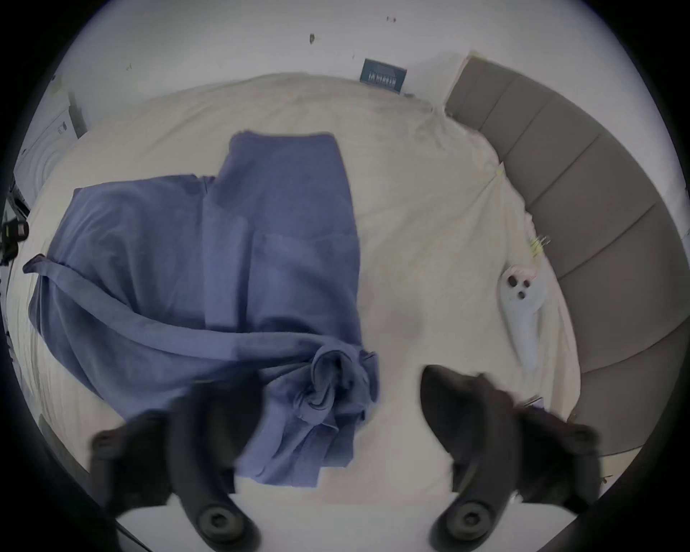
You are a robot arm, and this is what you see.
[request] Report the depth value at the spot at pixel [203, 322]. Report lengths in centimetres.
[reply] Looks like 18.8 centimetres.
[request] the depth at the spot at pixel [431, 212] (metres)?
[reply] That's 0.235 metres.
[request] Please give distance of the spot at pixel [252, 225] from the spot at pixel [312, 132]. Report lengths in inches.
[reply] It's about 8.3 inches.
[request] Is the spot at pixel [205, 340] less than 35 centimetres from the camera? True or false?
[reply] True.
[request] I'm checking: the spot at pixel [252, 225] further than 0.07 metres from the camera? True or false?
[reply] True.
